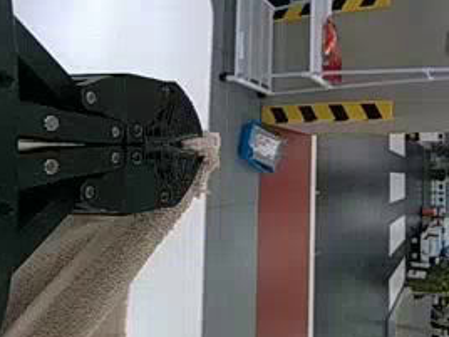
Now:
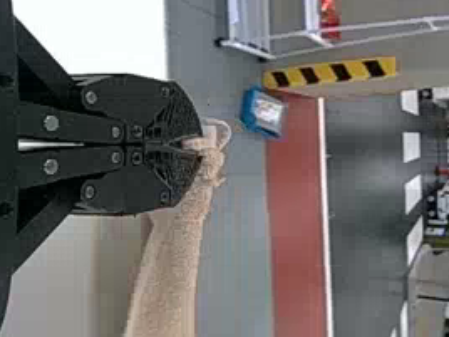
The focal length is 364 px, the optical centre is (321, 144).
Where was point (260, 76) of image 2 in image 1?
[259, 111]
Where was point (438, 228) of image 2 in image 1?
[420, 271]
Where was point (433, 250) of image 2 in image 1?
[414, 294]
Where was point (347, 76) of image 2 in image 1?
[344, 116]
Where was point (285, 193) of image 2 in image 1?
[275, 228]
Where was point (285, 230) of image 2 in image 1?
[272, 266]
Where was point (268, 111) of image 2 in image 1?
[265, 146]
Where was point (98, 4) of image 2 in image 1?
[161, 53]
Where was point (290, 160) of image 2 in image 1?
[282, 195]
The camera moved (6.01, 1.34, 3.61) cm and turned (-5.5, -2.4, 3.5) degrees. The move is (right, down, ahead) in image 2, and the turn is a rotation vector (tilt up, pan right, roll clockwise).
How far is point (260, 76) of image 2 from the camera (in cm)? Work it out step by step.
Match in image 1: (259, 111)
Lens distortion: small
Corrected for the turn = (259, 111) rotated by (5.5, 2.4, -3.5) degrees = (271, 79)
Shift in x = 271 - 260 = 11 px
Pixels from centre = 271 - 321 = -50 px
Depth = (focal length × move right - pixels from centre × move ahead) / shift = (364 × 6.01 - (-50) × 3.61) / 11 = (2187.64 - (-180.5)) / 11 = 2368.14 / 11 = 215.3 cm
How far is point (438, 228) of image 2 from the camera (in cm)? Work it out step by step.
Match in image 1: (420, 271)
Lens distortion: small
Corrected for the turn = (420, 271) rotated by (5.5, 2.4, -3.5) degrees = (440, 228)
Shift in x = 440 - 438 = 2 px, too small to triangulate
Estimated depth ≈ 872.7 cm
